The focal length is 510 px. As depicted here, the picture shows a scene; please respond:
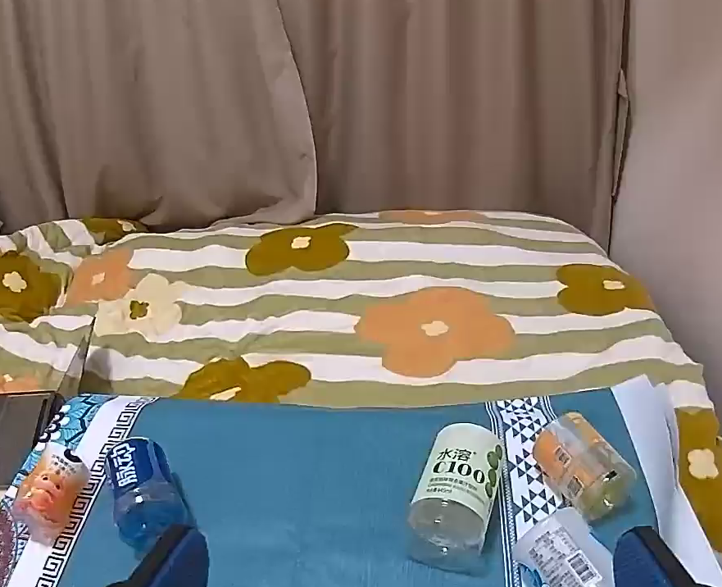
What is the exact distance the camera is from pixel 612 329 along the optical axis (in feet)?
2.801

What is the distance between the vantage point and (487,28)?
1261 millimetres

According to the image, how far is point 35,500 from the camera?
14.02 inches

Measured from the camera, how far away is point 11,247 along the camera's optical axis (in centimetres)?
123.2

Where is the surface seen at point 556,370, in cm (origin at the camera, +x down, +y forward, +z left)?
(12.2, 78.5, -32.5)

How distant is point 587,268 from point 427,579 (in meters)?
0.934

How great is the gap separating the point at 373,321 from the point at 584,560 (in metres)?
0.714

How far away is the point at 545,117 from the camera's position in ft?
4.561

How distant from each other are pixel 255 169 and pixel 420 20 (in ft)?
2.083

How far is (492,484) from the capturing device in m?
0.352

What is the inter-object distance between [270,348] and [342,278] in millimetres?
256

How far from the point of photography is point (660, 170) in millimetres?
1099

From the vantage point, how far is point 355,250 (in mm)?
1188

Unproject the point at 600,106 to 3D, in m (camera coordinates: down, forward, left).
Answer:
(-0.589, 1.311, -0.686)

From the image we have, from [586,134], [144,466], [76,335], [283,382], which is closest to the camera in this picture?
[144,466]

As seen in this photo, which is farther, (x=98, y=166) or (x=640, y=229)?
(x=98, y=166)

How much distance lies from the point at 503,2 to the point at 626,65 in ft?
1.288

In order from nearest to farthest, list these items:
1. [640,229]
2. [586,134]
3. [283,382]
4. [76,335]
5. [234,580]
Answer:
[234,580] → [283,382] → [76,335] → [640,229] → [586,134]

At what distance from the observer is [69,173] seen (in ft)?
4.732

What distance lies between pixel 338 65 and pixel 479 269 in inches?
29.19

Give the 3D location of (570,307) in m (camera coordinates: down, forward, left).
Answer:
(0.018, 0.947, -0.418)

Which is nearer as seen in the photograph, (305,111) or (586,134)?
(305,111)

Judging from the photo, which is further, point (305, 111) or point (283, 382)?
point (305, 111)
